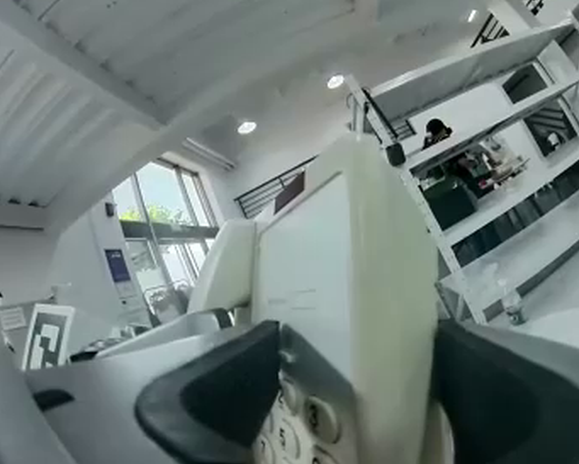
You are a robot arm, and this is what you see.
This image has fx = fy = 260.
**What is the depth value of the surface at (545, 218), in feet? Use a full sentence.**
The distance from the camera to the surface at (545, 218) is 4.4 ft.

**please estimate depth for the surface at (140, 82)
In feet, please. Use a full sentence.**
From the lens, the surface at (140, 82) is about 5.7 ft away.

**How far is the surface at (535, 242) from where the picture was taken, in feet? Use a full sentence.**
Seen from the camera, the surface at (535, 242) lies at a depth of 3.8 ft.

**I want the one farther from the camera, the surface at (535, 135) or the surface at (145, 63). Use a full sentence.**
Comparing the surface at (145, 63) and the surface at (535, 135), the more distant object is the surface at (535, 135).

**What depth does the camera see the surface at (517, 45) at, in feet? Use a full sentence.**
The camera's distance to the surface at (517, 45) comes out to 3.3 ft.

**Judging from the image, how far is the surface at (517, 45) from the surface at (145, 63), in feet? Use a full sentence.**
The Euclidean distance from the surface at (517, 45) to the surface at (145, 63) measures 8.7 ft.

